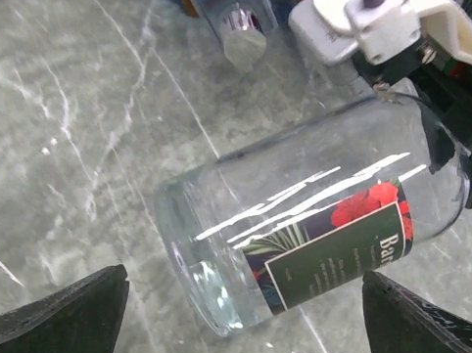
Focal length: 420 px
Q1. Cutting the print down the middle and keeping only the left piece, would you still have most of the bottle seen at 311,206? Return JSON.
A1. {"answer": "no"}

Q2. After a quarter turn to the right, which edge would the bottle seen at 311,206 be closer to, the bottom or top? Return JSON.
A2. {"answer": "bottom"}

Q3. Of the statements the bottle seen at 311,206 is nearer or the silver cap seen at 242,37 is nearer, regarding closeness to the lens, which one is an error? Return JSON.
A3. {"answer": "the silver cap is nearer"}

